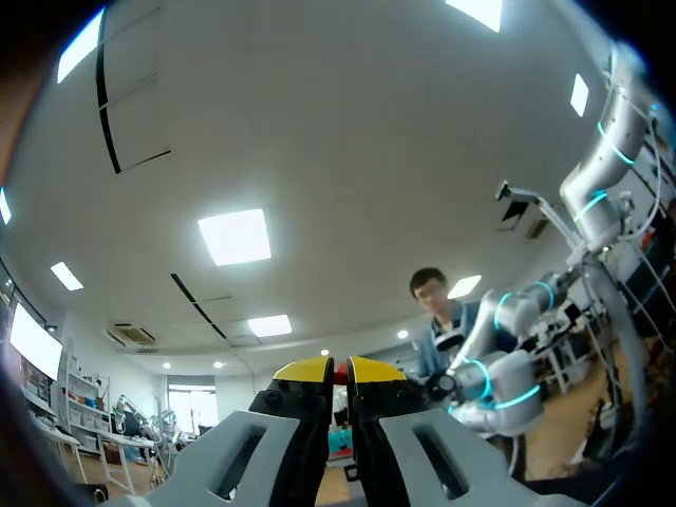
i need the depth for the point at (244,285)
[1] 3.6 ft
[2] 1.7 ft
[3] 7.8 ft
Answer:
3
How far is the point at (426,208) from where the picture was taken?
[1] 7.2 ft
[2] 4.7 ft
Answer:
1
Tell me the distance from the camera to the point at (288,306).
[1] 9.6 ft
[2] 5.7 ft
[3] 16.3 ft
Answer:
1
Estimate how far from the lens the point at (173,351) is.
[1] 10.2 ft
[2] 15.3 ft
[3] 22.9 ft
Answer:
1
